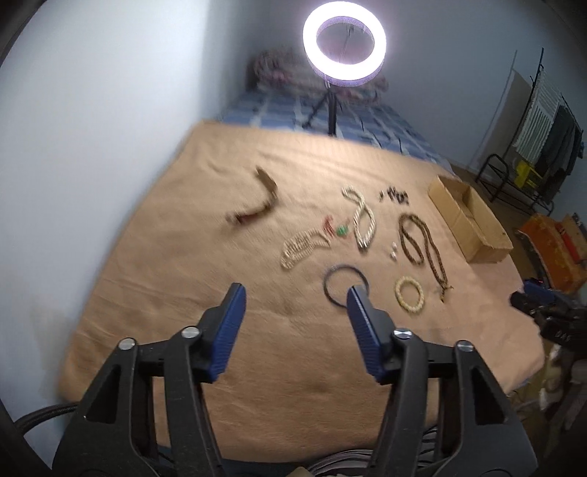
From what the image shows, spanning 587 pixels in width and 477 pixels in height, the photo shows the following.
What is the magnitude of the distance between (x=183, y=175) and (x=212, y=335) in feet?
1.46

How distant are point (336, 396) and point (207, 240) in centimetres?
28.7

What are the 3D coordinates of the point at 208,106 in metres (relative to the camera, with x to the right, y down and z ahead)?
(-0.287, -0.418, 0.636)

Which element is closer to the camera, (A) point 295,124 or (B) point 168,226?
(B) point 168,226

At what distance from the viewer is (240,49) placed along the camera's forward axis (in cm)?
74.5

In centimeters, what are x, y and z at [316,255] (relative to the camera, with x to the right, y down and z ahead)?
(3.5, 3.8, 35.1)

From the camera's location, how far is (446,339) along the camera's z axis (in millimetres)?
269

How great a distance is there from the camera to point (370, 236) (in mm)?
391

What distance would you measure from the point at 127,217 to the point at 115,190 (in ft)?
0.23

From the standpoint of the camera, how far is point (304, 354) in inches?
9.65

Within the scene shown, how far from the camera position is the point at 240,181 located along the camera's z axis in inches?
17.67

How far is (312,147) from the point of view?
1.995ft

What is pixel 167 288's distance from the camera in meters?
0.27

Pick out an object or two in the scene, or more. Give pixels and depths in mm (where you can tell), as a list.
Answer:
- blue checked mattress [379,123]: 1011 mm
- dark bangle [335,273]
- brown bead necklace [429,243]
- cream bead bracelet [409,294]
- white pearl strand [301,247]
- open cardboard box [470,220]

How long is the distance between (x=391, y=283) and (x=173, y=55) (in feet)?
2.09

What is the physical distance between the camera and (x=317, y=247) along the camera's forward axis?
36.3 cm

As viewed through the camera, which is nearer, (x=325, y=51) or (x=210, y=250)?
(x=210, y=250)

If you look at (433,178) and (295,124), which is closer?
(433,178)
